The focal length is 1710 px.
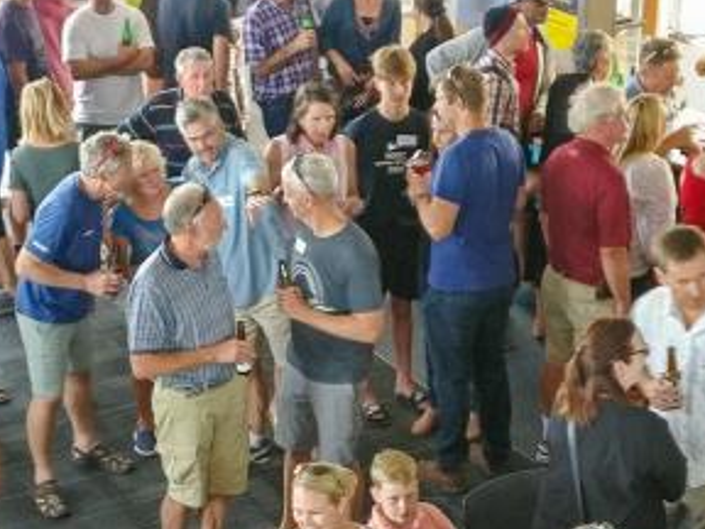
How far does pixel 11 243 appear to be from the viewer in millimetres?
8987

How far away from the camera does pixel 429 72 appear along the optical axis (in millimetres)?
9184

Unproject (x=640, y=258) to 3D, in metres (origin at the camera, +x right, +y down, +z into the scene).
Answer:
(1.27, -0.03, 7.49)

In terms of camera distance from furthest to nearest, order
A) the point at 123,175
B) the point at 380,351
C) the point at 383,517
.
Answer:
1. the point at 380,351
2. the point at 123,175
3. the point at 383,517

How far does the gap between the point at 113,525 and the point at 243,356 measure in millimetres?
1405

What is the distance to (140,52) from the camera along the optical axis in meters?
9.83

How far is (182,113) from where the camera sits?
6.99 meters

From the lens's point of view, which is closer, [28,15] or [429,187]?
[429,187]

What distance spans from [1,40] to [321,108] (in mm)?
3654

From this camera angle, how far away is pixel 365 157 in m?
7.60

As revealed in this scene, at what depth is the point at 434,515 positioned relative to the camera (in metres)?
5.27

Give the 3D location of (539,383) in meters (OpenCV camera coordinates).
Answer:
(0.92, 0.58, 8.33)

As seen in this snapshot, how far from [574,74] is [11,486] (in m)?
3.27

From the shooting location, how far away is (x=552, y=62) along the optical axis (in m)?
10.0

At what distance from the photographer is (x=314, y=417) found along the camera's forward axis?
6533mm

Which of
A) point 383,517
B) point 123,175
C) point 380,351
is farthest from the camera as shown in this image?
point 380,351

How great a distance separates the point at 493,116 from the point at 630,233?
1.43 meters

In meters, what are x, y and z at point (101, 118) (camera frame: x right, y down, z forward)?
(-1.41, -0.82, 9.85)

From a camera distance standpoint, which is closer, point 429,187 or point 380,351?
point 429,187

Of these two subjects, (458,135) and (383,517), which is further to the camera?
(458,135)

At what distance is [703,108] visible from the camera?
34.6ft

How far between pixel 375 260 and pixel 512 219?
973 millimetres

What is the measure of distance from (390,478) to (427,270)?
8.99 feet
